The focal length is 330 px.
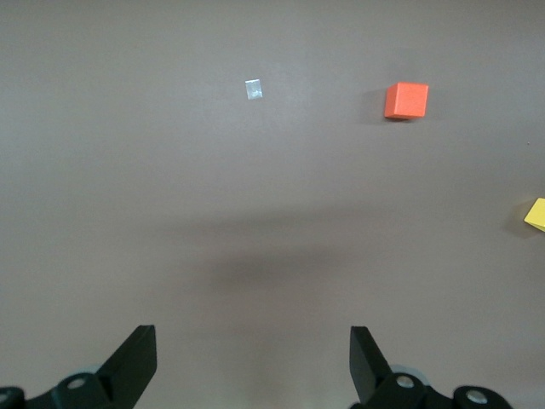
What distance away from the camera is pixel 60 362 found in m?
0.638

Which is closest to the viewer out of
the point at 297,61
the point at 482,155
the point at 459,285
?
the point at 297,61

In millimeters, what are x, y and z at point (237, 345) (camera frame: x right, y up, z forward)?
(-74, -268, 641)

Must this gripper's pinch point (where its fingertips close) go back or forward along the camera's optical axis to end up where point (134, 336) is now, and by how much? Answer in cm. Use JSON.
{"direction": "back", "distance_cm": 2.3}

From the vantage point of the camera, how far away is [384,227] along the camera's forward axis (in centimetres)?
60.2

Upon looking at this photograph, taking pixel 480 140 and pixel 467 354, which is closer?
pixel 480 140

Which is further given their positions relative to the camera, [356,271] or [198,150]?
[356,271]

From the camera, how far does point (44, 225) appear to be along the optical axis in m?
0.583

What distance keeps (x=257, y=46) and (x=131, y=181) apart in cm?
31.1

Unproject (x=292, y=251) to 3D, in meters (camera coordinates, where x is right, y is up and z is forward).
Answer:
(0.032, -0.080, 0.606)

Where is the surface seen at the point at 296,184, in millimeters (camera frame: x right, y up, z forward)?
(38, 42, 582)

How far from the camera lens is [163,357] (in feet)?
2.104

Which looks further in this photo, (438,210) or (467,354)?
(467,354)

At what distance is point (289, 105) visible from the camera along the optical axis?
1.818 ft

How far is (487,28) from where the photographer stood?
539 mm

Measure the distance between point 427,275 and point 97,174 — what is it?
2.062ft

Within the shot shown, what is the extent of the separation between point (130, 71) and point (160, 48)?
0.200 feet

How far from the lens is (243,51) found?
1.757 ft

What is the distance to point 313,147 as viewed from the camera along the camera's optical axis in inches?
22.44

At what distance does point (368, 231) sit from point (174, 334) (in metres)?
0.416

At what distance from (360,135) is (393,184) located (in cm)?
10.6

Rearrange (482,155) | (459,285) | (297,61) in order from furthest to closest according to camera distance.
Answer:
(459,285), (482,155), (297,61)

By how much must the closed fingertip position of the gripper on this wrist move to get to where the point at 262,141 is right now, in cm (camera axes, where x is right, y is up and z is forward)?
(-1.1, 17.6, 40.1)

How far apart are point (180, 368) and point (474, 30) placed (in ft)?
2.645

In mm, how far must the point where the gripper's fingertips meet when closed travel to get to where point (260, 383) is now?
573

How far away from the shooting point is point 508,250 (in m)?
0.617

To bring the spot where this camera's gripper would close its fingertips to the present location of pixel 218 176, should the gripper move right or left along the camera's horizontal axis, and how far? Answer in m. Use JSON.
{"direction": "left", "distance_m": 0.088}
